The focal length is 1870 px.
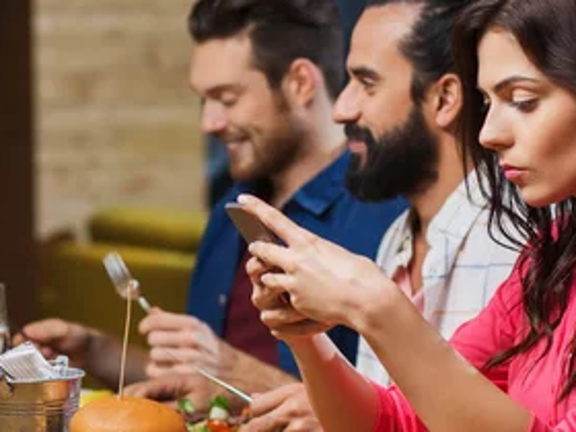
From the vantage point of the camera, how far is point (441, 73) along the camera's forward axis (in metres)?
3.28

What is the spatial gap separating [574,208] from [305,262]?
0.49 m

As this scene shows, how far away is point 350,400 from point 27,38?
223 inches

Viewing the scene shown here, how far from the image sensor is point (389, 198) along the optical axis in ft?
10.9

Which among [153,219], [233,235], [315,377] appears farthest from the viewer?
[153,219]

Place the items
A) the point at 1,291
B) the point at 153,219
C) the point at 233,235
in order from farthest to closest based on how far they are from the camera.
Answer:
1. the point at 153,219
2. the point at 233,235
3. the point at 1,291

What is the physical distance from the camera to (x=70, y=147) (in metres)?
7.78

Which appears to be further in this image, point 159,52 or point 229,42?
point 159,52

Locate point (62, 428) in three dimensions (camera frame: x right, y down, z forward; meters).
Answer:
(-0.26, 0.25, 2.16)

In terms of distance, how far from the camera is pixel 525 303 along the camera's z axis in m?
2.41

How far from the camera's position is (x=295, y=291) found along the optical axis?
6.63ft

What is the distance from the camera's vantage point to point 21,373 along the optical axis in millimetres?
2177

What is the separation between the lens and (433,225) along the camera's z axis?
3.15 m

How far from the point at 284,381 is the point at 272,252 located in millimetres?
1074

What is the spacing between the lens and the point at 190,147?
7.99 meters

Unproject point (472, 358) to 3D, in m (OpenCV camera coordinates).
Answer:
(0.24, 0.19, 2.48)

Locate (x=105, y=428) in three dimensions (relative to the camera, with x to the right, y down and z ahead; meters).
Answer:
(-0.20, 0.23, 2.02)

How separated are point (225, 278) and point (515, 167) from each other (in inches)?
75.4

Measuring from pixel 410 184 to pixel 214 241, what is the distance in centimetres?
98

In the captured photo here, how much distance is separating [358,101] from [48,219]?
4634mm

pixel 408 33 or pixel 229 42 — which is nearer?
pixel 408 33

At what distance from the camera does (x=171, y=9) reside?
7.86 metres

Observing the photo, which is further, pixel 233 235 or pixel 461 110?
pixel 233 235
